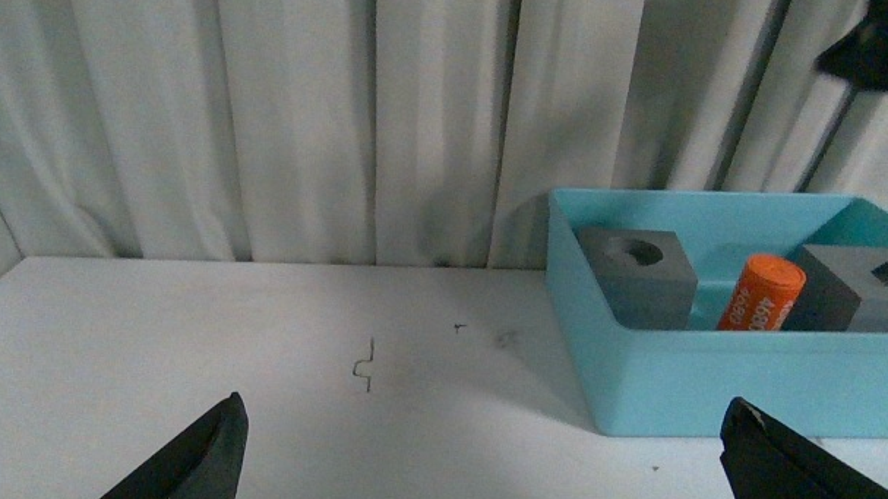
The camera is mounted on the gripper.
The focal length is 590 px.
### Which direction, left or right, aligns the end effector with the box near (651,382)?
For alignment with the box near (651,382), the direction of travel is right.

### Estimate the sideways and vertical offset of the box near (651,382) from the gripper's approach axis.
In the end effector's frame, pointing the fingers straight at the box near (651,382) calls for a shift of 149 mm to the right and 188 mm down.

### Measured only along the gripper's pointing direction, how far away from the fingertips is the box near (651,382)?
The gripper's remaining advance to be level with the box near (651,382) is 230 mm.

